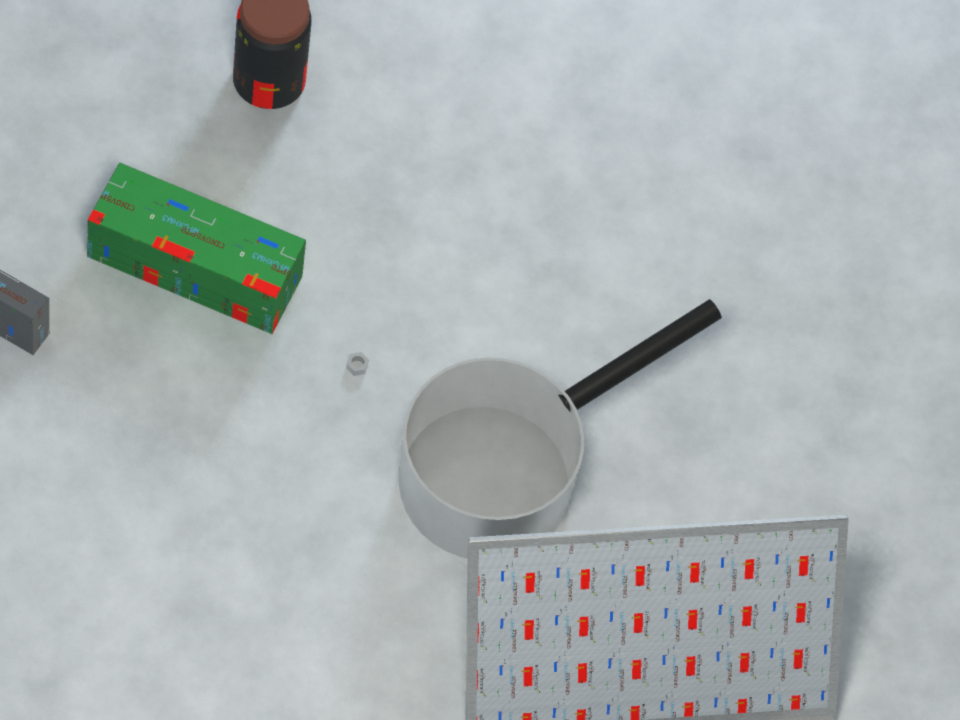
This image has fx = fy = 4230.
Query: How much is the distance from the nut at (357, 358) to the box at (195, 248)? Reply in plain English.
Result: Between the nut at (357, 358) and the box at (195, 248), the distance is 0.2 metres.
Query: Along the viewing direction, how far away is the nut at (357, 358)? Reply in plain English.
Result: The distance from the camera to the nut at (357, 358) is 4.1 metres.
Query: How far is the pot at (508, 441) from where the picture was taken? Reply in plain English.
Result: The camera depth at the pot at (508, 441) is 4.1 metres.
